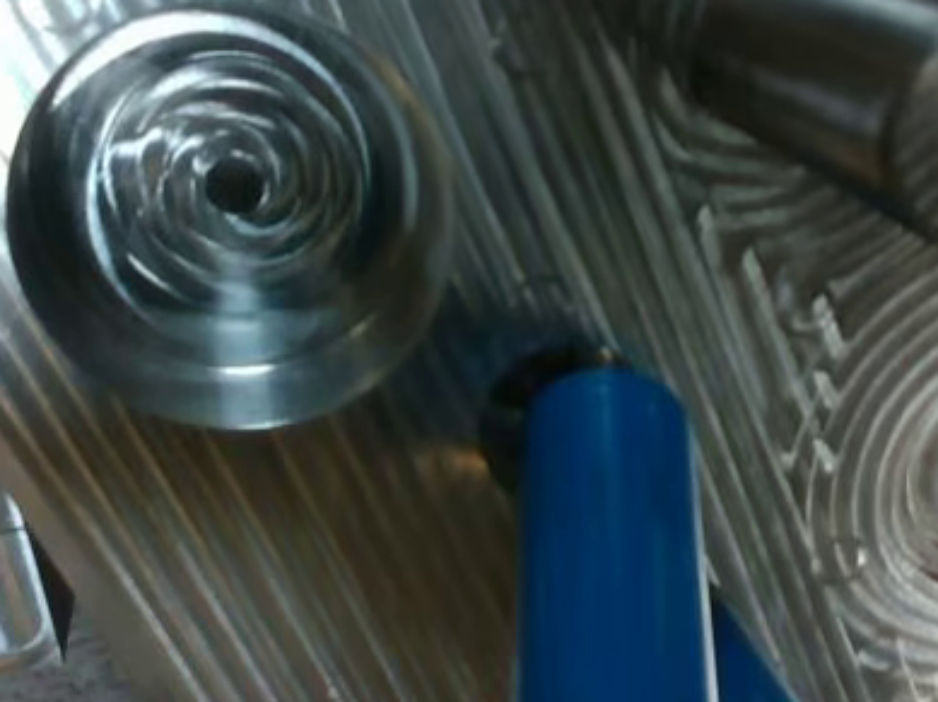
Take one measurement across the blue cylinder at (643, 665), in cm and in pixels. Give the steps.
Actual size: about 1.5 cm
Edges: (522, 665), (710, 665)
Size in pixels = 710 - 522 = 188 px
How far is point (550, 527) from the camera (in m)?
0.13
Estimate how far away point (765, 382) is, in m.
0.16
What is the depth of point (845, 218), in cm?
15.1
